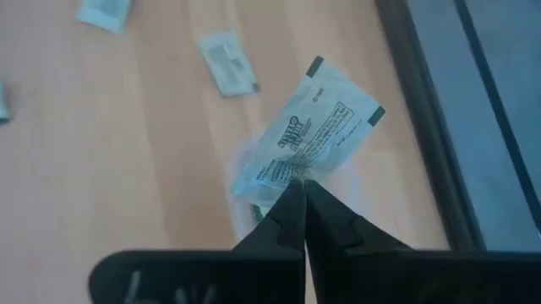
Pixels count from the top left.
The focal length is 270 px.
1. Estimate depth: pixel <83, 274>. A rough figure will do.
0.19 metres, roughly.
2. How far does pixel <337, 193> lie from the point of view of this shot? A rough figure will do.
The depth is 0.24 metres.
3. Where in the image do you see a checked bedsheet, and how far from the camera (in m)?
I can't spot any checked bedsheet.
